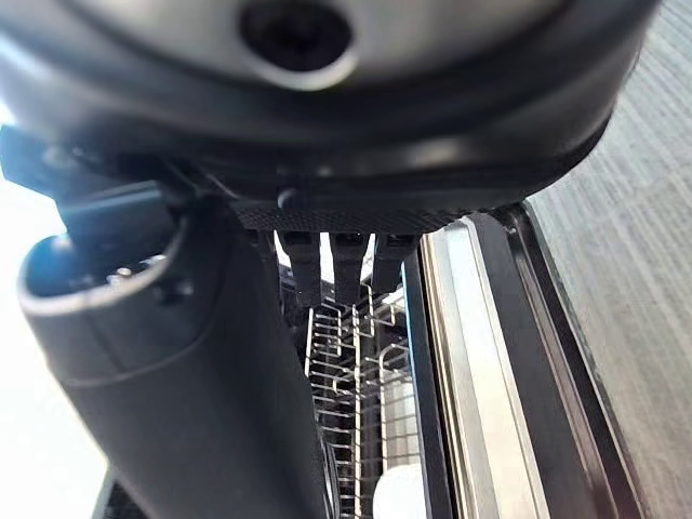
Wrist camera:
Between point (x=682, y=216) and point (x=307, y=451), the nearer to the camera turns out to be point (x=307, y=451).
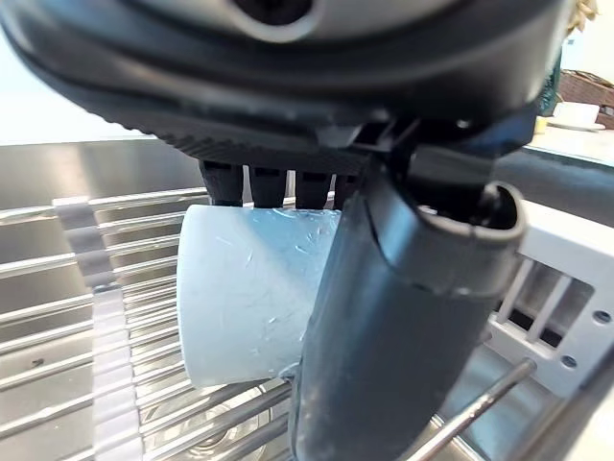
Between point (x=404, y=358) and point (x=49, y=443), the nearer to the camera turns out to be point (x=404, y=358).
